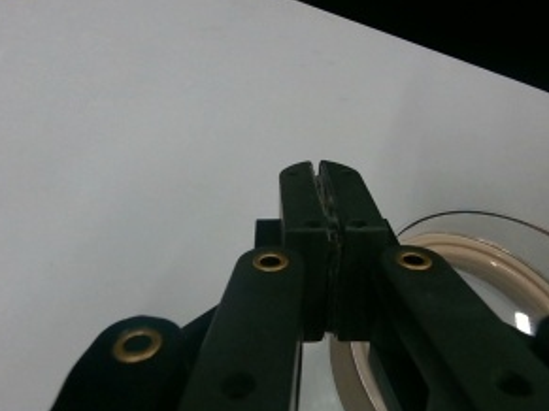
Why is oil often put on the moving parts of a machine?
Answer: Oil reduces friction, so the parts move smoothly and wear out more slowly.
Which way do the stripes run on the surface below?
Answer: No stripes; it's plain and pale.
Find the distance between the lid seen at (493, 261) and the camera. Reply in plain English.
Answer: The lid seen at (493, 261) sits about 0.136 meters away.
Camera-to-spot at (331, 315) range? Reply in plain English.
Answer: Depth: 0.089 meters.
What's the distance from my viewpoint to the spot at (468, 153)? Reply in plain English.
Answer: That's 0.337 meters.
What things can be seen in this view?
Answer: Black gripper, pale surface, round beige-rimmed object.
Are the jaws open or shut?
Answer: Shut.
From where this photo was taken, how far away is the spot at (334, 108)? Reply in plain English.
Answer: Roughly 0.342 meters from the viewpoint.
